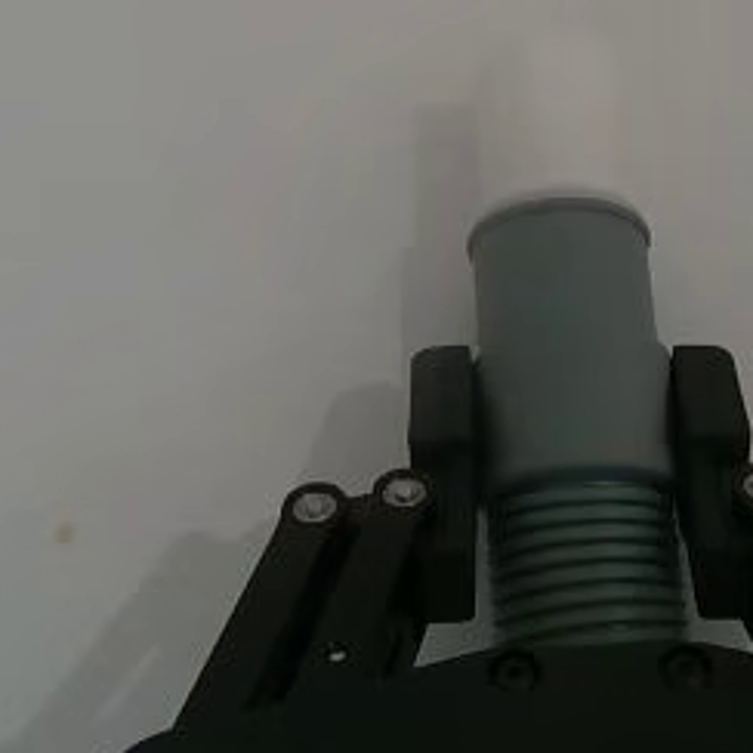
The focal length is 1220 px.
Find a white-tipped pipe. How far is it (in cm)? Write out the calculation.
Position in the image: (550, 94)
Edge pixels: (479, 127), (615, 119)
Size in pixels = sqrt((615 - 479)^2 + (127 - 119)^2) = 136 px
Real size: about 2.0 cm
Depth = focal length * real size / size in pixels = 1220 * 2.0 / 136 = 17.9 cm
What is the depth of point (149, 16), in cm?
21.2
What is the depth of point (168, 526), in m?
0.17
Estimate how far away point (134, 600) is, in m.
0.17
